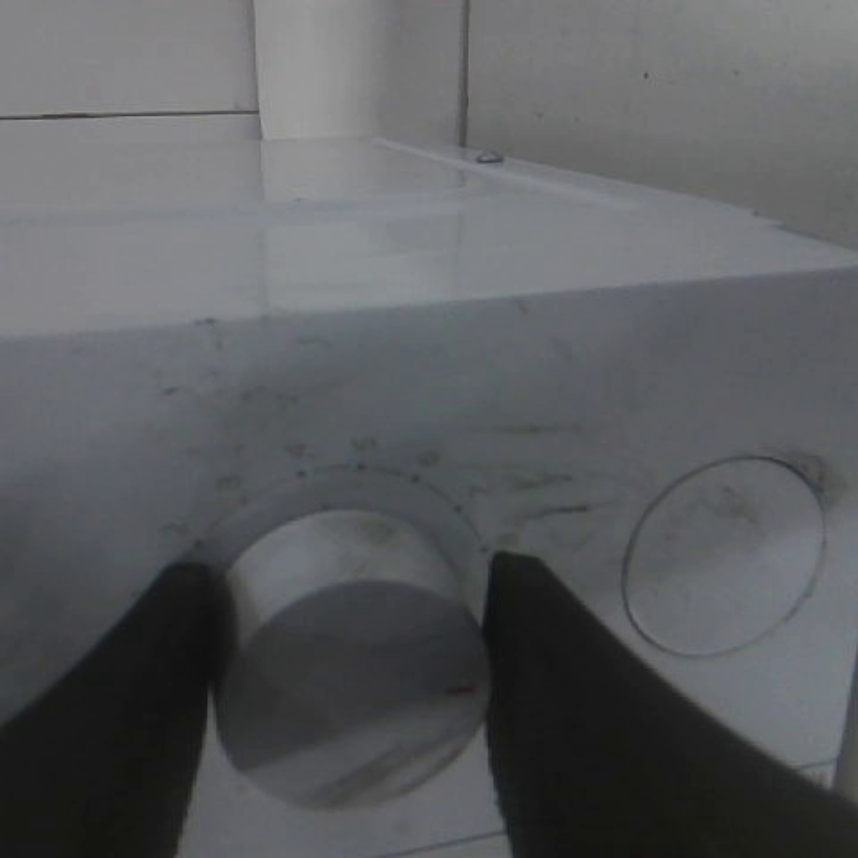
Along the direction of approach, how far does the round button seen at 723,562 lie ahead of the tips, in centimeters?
2.0 cm
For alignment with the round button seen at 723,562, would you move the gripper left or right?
Right
